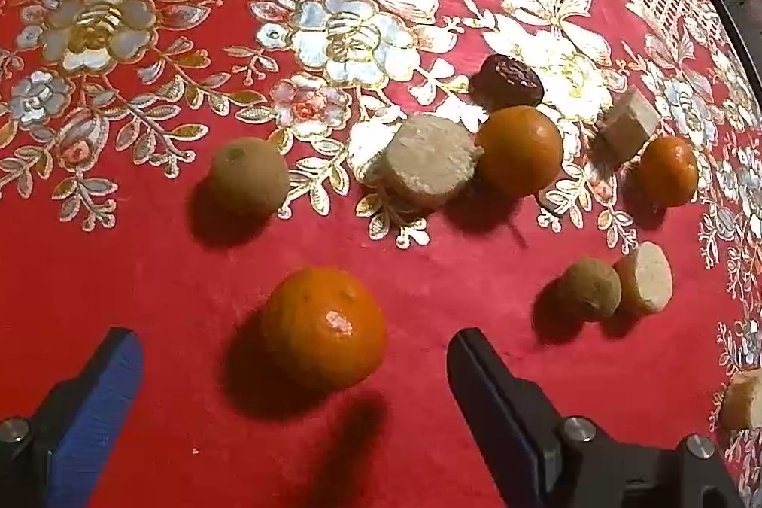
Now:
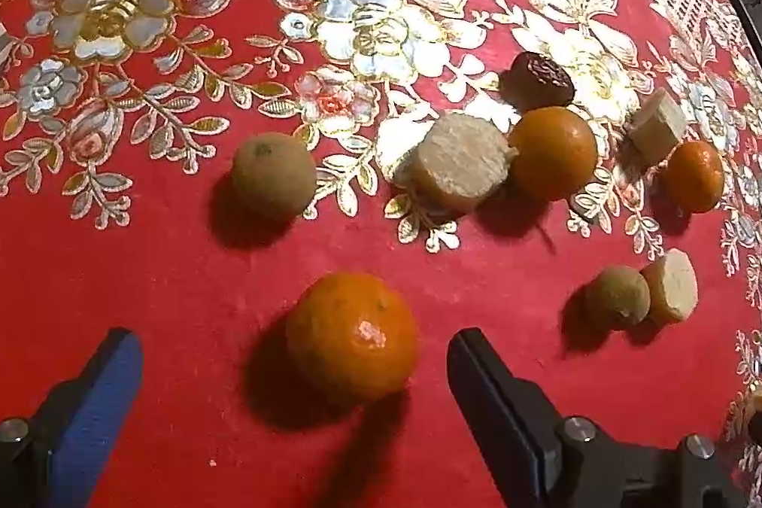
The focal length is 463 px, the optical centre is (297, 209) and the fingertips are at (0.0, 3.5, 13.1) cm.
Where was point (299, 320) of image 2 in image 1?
[272, 311]
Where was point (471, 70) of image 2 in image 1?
[441, 73]
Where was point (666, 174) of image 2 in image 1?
[640, 169]
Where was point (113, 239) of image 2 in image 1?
[100, 240]
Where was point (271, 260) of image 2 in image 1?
[248, 258]
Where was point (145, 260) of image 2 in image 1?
[130, 260]
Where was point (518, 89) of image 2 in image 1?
[488, 91]
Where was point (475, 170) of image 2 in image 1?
[442, 169]
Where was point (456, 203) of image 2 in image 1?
[424, 201]
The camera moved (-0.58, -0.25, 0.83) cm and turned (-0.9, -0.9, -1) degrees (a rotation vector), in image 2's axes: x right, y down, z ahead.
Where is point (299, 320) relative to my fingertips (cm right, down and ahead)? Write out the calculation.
In image 1: (272, 311)
Lens distortion: small
Corrected for the turn = (272, 311) rotated by (0.9, 0.9, 1) degrees = (278, 303)
Shift in x = 278 - 299 = -21 px
Pixels from centre = 278 - 297 = -19 px
Depth = (focal length * move right - pixels from centre * move ahead) / shift = (463 * (-0.58) - (-19) * 0.83) / (-21) = (-268.54 - (-15.77)) / (-21) = -252.77 / (-21) = 12.0 cm
Right of the camera = (x - centre x) * depth / focal length = (299 - 297) * 12.0 / 463 = 0.1 cm
Down from the camera = (y - centre y) * depth / focal length = (320 - 209) * 12.0 / 463 = 2.9 cm
From the fingertips = (right, down, depth) - fingertips = (0.1, 2.9, 12.0) - (0.0, 3.5, 13.1) = (0.1, -0.6, -1.1) cm
Between the fingers? yes
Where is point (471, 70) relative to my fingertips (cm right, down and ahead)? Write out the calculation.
In image 1: (441, 73)
Lens distortion: too large to triangulate
Depth: about 17.0 cm
Right of the camera: about 7.0 cm
Down from the camera: about -5.6 cm
From the fingertips = (right, down, depth) - fingertips = (7.0, -5.6, 17.0) - (0.0, 3.5, 13.1) = (7.0, -9.1, 3.9) cm
Between the fingers? no
